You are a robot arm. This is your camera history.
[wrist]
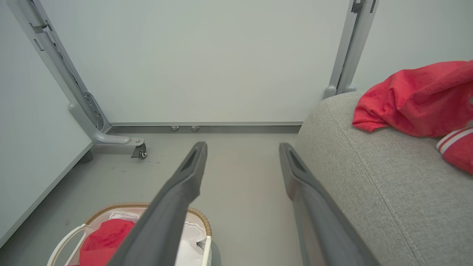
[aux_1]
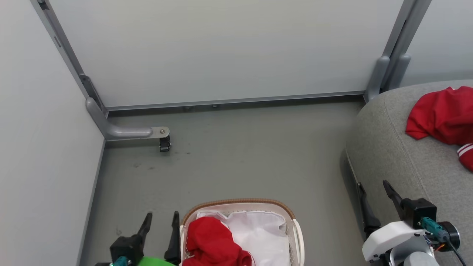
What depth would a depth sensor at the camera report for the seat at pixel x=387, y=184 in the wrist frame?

About 21.7 cm.

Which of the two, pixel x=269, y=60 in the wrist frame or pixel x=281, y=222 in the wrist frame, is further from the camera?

Pixel x=269, y=60 in the wrist frame.

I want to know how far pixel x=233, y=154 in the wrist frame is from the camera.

About 72.5 cm.

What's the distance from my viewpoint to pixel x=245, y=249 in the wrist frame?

About 46.2 cm.

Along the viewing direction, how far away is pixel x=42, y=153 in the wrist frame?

About 52.5 cm.

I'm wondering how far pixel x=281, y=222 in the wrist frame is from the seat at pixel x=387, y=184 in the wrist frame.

About 35.3 cm.

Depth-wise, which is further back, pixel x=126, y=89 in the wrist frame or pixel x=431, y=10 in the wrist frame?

Pixel x=126, y=89 in the wrist frame.

